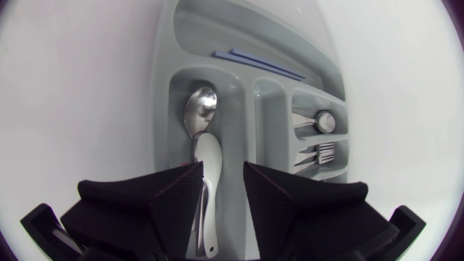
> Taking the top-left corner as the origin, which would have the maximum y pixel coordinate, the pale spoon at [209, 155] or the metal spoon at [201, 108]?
The pale spoon.
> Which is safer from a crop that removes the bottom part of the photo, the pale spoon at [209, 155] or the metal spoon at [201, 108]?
The metal spoon.
